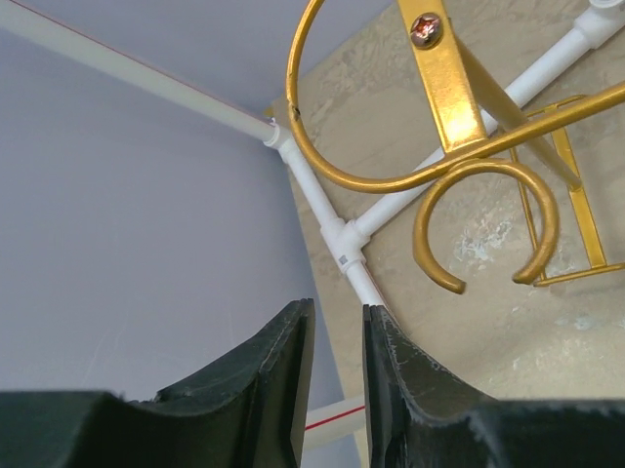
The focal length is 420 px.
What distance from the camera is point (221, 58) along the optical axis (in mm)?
579

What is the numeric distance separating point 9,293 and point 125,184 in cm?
15.4

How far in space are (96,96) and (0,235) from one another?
19.0 centimetres

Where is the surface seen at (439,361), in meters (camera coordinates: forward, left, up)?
(0.435, -0.137, -0.136)

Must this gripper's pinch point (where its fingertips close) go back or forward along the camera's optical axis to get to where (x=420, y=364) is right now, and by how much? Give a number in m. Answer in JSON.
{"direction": "back", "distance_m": 0.065}

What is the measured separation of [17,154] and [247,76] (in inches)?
12.57

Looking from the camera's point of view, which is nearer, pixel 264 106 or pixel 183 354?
pixel 183 354

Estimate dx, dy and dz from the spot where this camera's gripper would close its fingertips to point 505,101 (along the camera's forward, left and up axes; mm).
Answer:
(9, -66, 77)

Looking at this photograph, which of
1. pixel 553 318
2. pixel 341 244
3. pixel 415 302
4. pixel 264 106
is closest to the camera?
pixel 553 318

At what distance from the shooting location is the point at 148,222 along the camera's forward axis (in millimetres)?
462

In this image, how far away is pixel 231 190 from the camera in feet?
1.846

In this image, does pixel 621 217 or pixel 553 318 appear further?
pixel 553 318

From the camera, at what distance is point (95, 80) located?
0.483 metres

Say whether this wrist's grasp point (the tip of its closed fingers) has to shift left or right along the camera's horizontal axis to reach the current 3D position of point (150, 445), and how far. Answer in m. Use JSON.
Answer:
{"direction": "left", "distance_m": 0.025}

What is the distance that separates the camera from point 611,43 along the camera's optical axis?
1.175ft

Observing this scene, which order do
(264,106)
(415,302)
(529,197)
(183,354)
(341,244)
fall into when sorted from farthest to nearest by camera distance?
(264,106)
(341,244)
(415,302)
(183,354)
(529,197)

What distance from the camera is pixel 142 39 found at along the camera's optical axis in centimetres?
53.2

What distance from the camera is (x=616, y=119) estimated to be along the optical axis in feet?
1.144

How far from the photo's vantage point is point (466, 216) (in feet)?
1.424

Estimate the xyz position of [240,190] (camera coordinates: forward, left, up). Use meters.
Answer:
(0.574, 0.093, 0.058)

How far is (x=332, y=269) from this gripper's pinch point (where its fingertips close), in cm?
39.9

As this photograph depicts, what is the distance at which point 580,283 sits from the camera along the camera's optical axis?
0.353m

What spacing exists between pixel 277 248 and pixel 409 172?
0.675 ft

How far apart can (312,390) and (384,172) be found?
0.279 meters

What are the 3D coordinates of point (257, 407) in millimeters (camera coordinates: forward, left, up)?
(68, 9, -28)

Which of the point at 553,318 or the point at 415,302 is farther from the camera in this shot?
the point at 415,302

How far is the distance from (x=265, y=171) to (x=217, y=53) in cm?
16.6
